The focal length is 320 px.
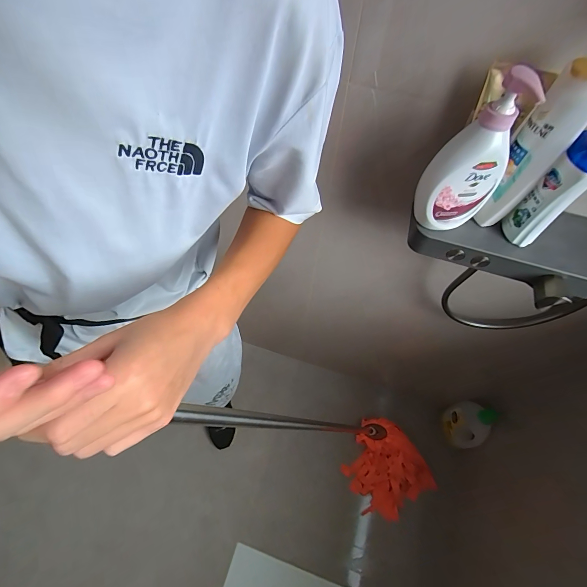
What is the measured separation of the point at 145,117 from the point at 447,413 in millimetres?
1417

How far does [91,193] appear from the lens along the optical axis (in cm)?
23.4

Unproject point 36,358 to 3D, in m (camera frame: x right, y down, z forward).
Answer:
(-0.392, 0.099, 0.486)

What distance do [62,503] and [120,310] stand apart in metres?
1.17

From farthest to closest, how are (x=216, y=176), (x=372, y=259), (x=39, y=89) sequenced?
(x=372, y=259)
(x=216, y=176)
(x=39, y=89)

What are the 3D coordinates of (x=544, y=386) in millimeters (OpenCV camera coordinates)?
(817, 303, 1035)

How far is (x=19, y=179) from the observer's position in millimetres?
207

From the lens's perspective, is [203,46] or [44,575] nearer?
[203,46]

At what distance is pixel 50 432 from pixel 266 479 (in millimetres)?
1236

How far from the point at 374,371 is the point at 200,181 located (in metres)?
1.48

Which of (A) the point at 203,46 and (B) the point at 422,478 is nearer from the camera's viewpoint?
(A) the point at 203,46

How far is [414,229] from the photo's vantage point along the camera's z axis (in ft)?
1.67

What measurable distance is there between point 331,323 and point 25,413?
1025mm

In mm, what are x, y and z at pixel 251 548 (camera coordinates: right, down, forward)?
(-148, 888, 1107)

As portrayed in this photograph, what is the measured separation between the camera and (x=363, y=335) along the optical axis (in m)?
1.21

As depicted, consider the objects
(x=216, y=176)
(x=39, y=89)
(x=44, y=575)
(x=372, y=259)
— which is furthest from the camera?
(x=44, y=575)

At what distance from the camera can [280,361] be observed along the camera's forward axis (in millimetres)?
1384

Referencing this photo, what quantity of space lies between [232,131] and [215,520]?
52.38 inches

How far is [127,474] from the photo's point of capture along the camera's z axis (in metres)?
1.20

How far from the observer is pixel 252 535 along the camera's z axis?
1.13m

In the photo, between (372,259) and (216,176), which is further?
(372,259)

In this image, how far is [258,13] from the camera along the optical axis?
19.1cm

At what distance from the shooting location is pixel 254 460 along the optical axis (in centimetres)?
127.4
